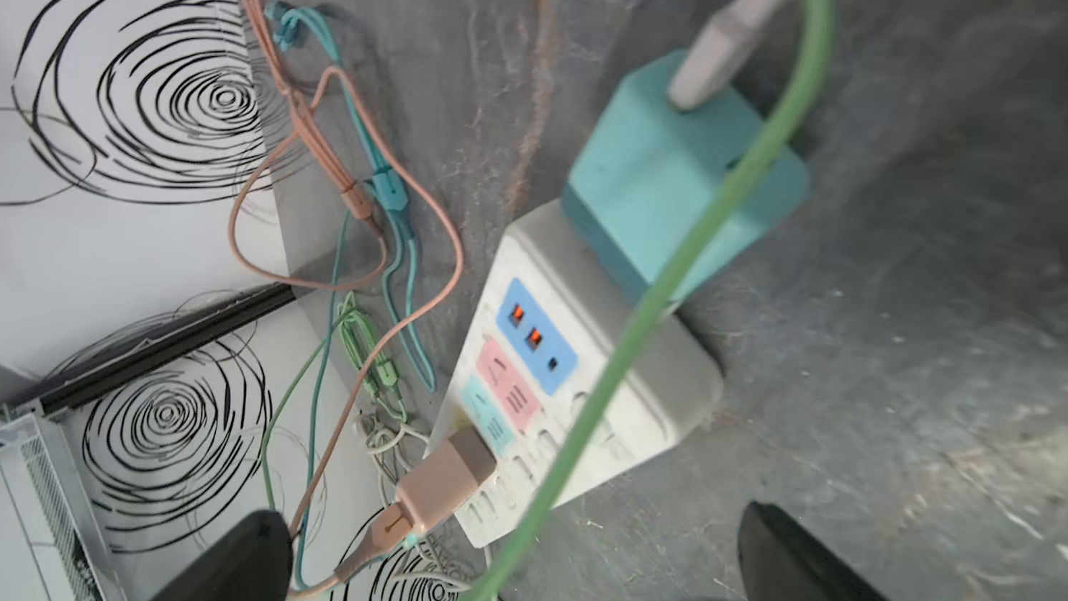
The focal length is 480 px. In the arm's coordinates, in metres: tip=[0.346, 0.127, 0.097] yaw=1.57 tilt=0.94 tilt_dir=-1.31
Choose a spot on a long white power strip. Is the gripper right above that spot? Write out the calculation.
Long white power strip: pixel (550, 319)
Where the gripper would land: (743, 327)
Gap right in the picture ≈ -0.044 m
Gap up in the picture ≈ -0.013 m
Picture right, in the arm's axes = (cos(yaw), sin(yaw)) = (cos(1.57), sin(1.57)) = (0.001, 1.000)
Picture up, in the arm's axes = (-sin(yaw), cos(yaw)) = (-1.000, 0.001)
Move = gap right × picture right + gap up × picture up = -0.044 × (0.001, 1.000) + (-0.013) × (-1.000, 0.001) = (0.013, -0.044) m
Target = tip + move = (0.346, 0.127) + (0.013, -0.044) = (0.359, 0.083) m
Distance to move = √(0.013² + (-0.044)²) = 0.046 m
Lined up (within 0.02 m)? 0.046 ≥ 0.02, so no
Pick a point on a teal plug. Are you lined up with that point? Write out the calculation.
Teal plug: pixel (655, 160)
Where the gripper would land: (743, 327)
Gap right in the picture ≈ -0.019 m
Gap up in the picture ≈ 0.051 m
Picture right, in the arm's axes = (cos(yaw), sin(yaw)) = (cos(1.57), sin(1.57)) = (0.001, 1.000)
Picture up, in the arm's axes = (-sin(yaw), cos(yaw)) = (-1.000, 0.001)
Move = gap right × picture right + gap up × picture up = -0.019 × (0.001, 1.000) + 0.051 × (-1.000, 0.001) = (-0.051, -0.019) m
Target = tip + move = (0.346, 0.127) + (-0.051, -0.019) = (0.295, 0.108) m
Distance to move = √((-0.051)² + (-0.019)²) = 0.054 m
Lined up (within 0.02 m)? 0.054 ≥ 0.02, so no
